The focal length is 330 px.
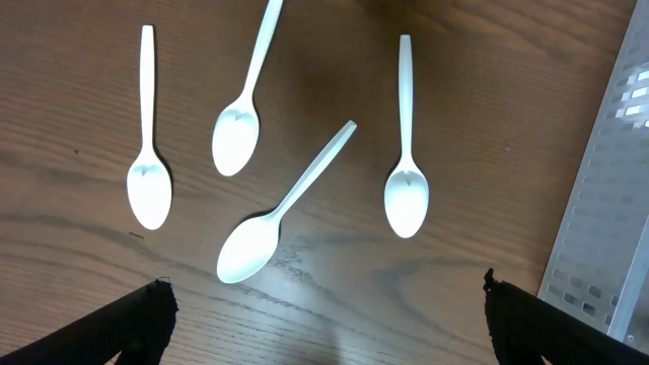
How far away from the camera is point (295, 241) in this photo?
0.28 metres

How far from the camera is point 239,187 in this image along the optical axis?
28.0 centimetres

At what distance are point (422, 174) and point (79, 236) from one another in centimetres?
30.0

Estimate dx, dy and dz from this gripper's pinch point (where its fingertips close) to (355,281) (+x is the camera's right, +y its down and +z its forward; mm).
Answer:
(26, 52, 191)

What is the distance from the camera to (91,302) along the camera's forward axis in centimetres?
28.6

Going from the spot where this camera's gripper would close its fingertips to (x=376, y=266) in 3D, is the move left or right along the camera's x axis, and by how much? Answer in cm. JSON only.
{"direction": "right", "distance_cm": 4.5}

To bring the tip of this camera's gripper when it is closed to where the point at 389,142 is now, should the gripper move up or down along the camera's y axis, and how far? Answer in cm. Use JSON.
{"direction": "up", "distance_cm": 6.8}

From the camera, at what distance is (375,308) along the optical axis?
0.29 m

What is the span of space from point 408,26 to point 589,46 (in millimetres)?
156

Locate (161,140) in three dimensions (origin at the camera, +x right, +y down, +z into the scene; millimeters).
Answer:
(-139, -36, 277)

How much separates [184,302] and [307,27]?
0.26 metres

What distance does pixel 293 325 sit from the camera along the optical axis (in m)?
0.29

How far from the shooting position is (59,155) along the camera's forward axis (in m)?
0.28

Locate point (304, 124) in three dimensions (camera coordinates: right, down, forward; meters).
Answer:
(-0.018, -0.050, 0.278)

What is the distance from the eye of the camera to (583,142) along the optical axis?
0.925ft

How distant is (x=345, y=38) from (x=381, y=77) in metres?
0.04

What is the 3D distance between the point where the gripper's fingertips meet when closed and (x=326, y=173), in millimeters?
190

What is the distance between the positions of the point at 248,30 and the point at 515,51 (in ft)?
0.74

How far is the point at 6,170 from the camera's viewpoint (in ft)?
0.91

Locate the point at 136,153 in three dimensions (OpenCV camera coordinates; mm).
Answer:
(-161, -25, 278)

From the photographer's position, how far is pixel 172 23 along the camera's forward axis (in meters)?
0.27

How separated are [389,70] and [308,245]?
164 millimetres
